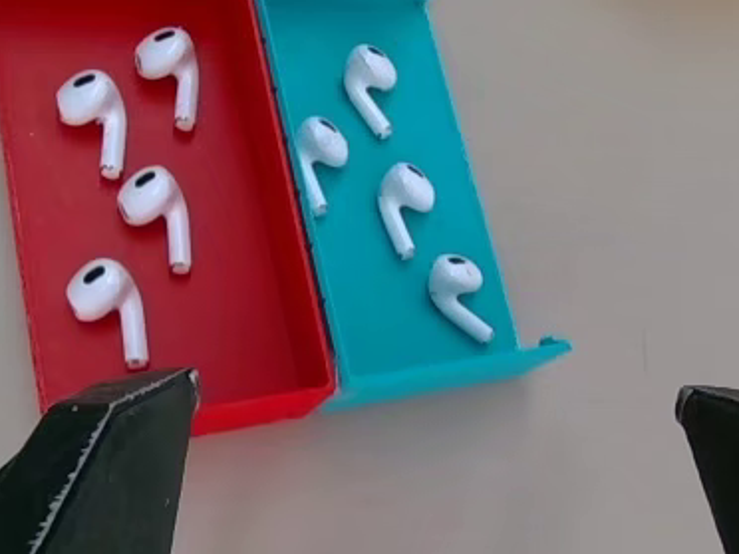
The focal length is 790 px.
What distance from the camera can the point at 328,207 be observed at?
0.262 metres

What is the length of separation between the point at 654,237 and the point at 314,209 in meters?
0.137

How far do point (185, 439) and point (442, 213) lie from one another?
0.621 feet

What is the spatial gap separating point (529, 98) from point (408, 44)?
52 millimetres

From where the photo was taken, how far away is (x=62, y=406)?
0.246ft

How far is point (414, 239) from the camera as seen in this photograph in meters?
0.266

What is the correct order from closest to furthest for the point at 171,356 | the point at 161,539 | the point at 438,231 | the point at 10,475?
the point at 10,475, the point at 161,539, the point at 171,356, the point at 438,231

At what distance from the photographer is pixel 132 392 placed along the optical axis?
0.081 metres

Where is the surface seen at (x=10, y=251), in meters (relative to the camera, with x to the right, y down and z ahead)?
(-0.101, -0.007, 0.224)

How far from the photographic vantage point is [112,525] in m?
0.071

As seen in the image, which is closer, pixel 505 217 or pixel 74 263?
pixel 74 263

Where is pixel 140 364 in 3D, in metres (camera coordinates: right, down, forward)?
(-0.064, 0.024, 0.218)

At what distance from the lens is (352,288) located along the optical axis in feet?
0.832

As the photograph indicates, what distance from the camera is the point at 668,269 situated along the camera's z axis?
29.9 cm

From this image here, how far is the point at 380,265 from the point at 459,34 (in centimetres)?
10.5

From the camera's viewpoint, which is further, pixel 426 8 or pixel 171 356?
pixel 426 8

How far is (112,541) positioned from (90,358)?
154 mm

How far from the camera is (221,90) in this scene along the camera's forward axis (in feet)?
0.852

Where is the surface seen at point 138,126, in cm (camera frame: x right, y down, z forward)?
(-7.1, -4.6, 24.7)

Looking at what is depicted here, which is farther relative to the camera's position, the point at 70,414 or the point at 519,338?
the point at 519,338

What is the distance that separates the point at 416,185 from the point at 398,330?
0.159 ft

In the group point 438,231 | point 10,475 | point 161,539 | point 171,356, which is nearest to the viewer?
point 10,475

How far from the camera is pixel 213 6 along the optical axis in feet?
0.877
